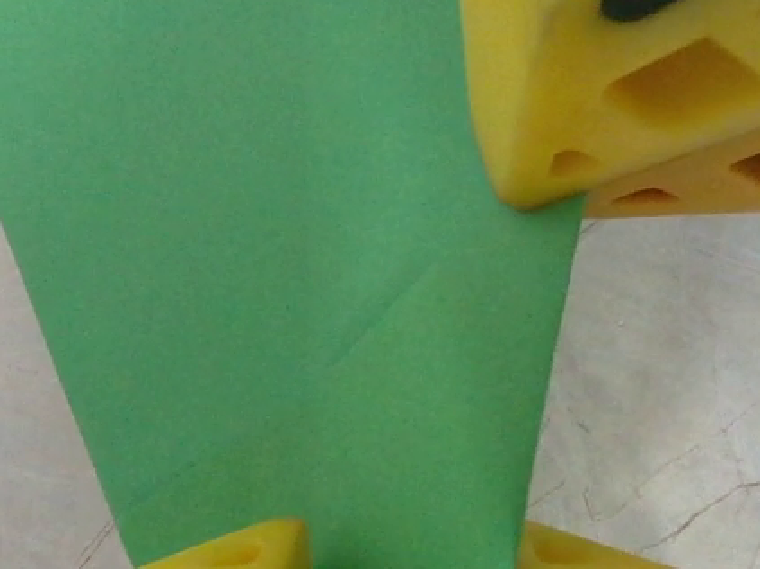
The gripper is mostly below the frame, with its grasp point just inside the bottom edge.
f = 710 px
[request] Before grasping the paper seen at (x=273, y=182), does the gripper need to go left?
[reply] yes
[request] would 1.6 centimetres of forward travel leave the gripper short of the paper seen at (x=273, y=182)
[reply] yes
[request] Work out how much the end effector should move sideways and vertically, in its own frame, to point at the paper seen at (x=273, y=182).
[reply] 1.8 centimetres to the left / 4.0 centimetres up
